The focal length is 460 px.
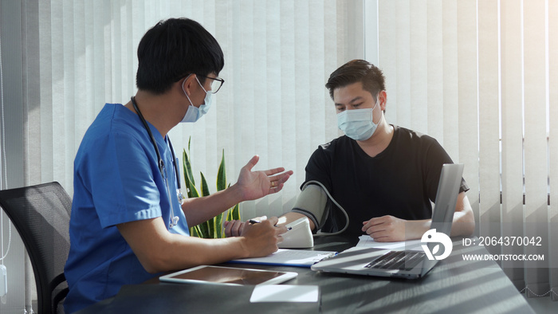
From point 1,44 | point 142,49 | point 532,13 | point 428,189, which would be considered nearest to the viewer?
point 142,49

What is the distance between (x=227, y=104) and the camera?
9.78ft

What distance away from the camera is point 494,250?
262 centimetres

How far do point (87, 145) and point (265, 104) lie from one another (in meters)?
1.83

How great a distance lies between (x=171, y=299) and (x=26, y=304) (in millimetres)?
2591

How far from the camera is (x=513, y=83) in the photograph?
253 centimetres

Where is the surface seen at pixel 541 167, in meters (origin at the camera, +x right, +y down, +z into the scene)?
(1.42, 0.06, 2.51)

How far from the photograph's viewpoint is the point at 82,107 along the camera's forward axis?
125 inches

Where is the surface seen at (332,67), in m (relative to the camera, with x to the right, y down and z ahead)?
(0.33, -0.55, 2.86)

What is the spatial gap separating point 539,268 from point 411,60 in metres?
1.34

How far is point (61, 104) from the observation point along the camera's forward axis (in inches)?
124

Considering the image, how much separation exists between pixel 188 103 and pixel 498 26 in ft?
6.47

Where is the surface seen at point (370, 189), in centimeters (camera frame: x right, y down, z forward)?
(38, 13, 194)

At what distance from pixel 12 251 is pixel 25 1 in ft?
5.27

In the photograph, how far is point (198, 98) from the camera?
141 cm

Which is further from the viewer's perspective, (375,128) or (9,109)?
(9,109)

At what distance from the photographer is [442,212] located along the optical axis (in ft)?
3.42

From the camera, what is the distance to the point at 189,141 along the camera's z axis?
9.30ft

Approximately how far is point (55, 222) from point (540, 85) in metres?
2.43

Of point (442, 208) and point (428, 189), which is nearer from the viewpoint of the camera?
point (442, 208)

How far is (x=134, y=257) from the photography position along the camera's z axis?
1.22 m

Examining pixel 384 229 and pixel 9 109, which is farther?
pixel 9 109

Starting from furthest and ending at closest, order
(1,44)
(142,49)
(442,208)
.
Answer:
(1,44) → (142,49) → (442,208)
